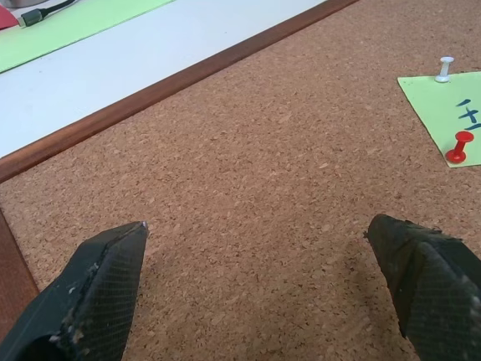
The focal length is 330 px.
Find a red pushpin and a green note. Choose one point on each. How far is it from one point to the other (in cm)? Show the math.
Red pushpin: at (455, 155), depth ~ 15.0 cm
Green note: at (435, 100), depth ~ 18.2 cm
Gap in the image plane ~ 3.6 cm
Depth gap = 18.2 - 15.0 = 3.2 cm
Total distance = sqrt(gap in the image plane**2 + depth gap**2) = sqrt(3.6**2 + 3.2**2) = 4.8 cm
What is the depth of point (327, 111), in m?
0.186
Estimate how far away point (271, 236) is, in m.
0.135
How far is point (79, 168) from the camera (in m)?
0.175
